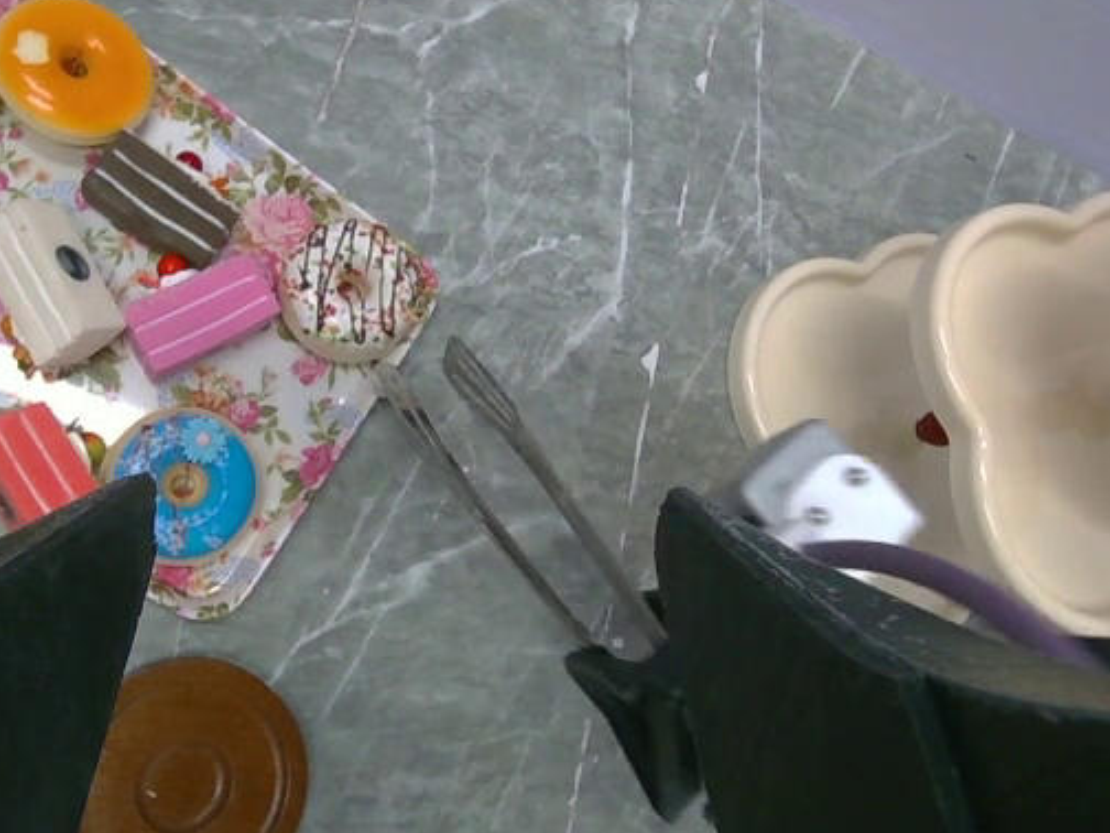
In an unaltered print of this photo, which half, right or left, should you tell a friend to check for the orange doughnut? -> left
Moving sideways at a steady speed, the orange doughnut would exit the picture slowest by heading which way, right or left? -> right
